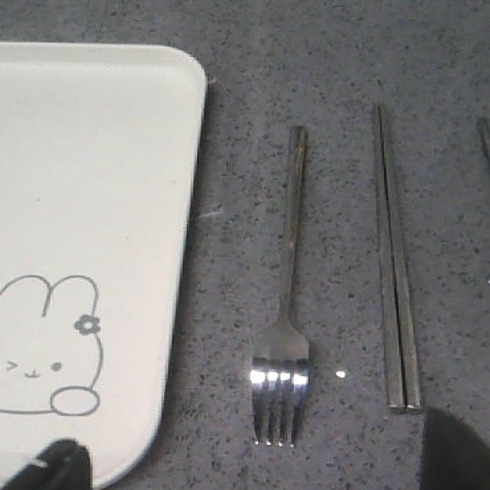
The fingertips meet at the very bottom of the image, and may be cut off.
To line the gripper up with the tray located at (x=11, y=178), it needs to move 13 centimeters to the left.
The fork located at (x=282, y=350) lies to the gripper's right.
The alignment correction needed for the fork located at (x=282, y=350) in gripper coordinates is 1 centimeter to the right and 5 centimeters down.
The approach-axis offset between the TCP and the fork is 16 centimeters.
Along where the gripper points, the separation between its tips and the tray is 25 centimeters.
